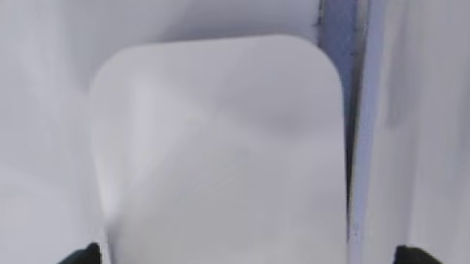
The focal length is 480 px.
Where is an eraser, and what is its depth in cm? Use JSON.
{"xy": [220, 207], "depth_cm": 12.3}
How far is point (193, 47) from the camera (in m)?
0.111
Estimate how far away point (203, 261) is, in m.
0.128
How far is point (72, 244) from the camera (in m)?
0.153
